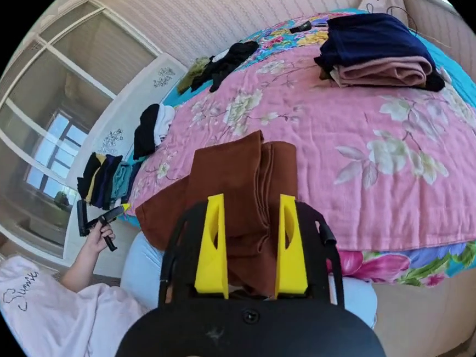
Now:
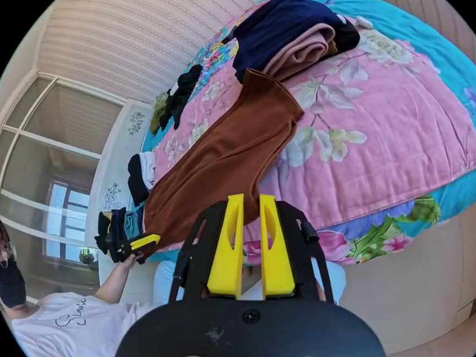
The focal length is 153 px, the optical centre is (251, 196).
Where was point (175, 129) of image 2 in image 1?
[211, 91]
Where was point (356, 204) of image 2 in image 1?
[434, 232]
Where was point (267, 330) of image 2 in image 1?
on the gripper
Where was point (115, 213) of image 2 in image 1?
[109, 158]
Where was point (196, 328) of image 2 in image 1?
on the gripper
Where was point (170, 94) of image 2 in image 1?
[212, 60]
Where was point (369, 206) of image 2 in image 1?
[442, 237]
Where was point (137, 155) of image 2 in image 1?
[157, 105]
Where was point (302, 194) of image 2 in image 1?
[388, 207]
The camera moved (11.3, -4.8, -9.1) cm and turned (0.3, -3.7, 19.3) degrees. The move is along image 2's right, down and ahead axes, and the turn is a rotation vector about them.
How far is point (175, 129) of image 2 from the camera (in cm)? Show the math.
In image 1: (211, 91)
Lens distortion: too large to triangulate
Estimated depth ≈ 75.3 cm
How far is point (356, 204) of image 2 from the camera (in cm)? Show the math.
In image 1: (434, 232)
Lens distortion: too large to triangulate
Estimated depth ≈ 18.7 cm
